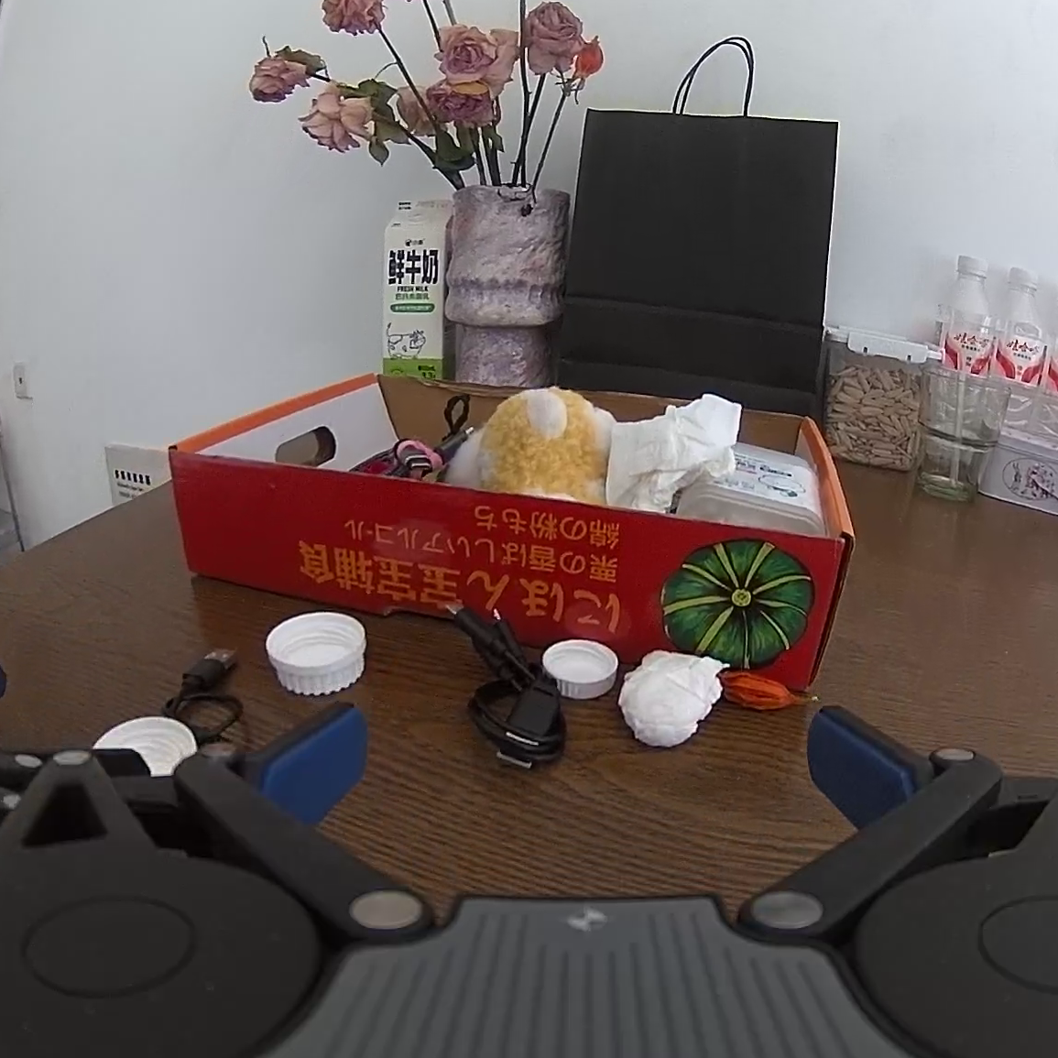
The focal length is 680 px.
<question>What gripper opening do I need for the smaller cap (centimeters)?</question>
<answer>2.9 cm</answer>
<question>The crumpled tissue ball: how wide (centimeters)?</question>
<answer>3.4 cm</answer>
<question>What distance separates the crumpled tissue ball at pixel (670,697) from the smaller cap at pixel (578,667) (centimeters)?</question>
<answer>4.5 cm</answer>
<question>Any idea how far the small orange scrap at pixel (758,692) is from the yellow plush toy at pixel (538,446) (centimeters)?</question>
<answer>14.0 cm</answer>
